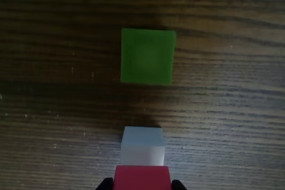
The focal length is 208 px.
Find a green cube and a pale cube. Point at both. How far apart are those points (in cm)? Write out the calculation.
Green cube: at (148, 55), depth ≈ 10.2 cm
Pale cube: at (144, 147), depth ≈ 11.9 cm
Gap across the image ≈ 4.8 cm
Depth gap = 11.9 − 10.2 = 1.7 cm
Straight-line distance = √(gap across the image² + depth gap²) = √(4.8² + 1.7²) = 5.1 cm
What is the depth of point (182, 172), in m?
0.156
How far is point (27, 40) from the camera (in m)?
0.126
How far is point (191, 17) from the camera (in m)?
0.119
